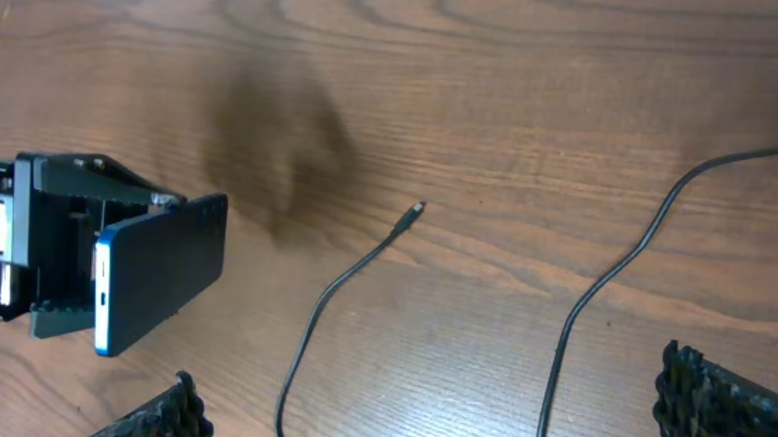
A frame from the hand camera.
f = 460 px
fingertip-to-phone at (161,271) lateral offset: 164 millimeters to the left
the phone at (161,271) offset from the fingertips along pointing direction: 182 millimeters
